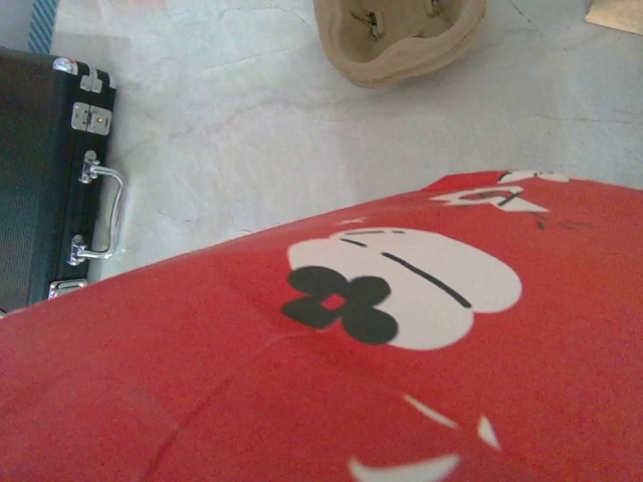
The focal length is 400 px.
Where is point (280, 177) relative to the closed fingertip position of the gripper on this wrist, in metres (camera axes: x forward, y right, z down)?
(0.263, -0.034, -0.094)

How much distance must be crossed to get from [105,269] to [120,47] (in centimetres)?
25.3

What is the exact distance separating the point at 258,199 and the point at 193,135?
0.336 ft

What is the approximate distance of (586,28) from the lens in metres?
0.253

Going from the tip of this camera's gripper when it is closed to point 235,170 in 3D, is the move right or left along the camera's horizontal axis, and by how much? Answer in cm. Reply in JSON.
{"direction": "left", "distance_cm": 7.9}

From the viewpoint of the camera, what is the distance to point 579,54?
0.839 ft

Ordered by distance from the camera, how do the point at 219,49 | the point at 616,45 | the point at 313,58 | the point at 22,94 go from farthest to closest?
1. the point at 22,94
2. the point at 219,49
3. the point at 313,58
4. the point at 616,45

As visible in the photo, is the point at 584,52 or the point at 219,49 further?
the point at 219,49

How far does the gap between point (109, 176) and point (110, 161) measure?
0.81 inches

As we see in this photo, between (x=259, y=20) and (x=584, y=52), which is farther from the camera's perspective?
(x=259, y=20)

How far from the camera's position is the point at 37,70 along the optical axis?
392mm

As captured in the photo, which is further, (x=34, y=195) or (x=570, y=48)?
(x=34, y=195)

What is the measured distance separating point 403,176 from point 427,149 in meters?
0.027

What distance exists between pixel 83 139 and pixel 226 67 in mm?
174

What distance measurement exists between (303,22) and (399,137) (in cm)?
13.5

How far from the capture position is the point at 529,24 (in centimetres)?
26.7

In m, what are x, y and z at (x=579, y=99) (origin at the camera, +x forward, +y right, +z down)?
(0.257, 0.173, -0.094)

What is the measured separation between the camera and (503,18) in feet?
0.896

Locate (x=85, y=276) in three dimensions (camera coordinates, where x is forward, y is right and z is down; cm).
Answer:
(46.2, -27.2, 4.0)

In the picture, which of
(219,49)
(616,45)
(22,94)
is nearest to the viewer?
(616,45)

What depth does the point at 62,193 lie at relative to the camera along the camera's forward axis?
0.410 meters

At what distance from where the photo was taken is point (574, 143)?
0.851 ft

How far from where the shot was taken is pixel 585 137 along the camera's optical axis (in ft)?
0.842

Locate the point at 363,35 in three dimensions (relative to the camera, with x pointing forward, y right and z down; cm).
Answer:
(28.6, 3.4, -15.1)

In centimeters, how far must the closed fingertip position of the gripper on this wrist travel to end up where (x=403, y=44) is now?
22.8

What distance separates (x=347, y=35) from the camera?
27.2 centimetres
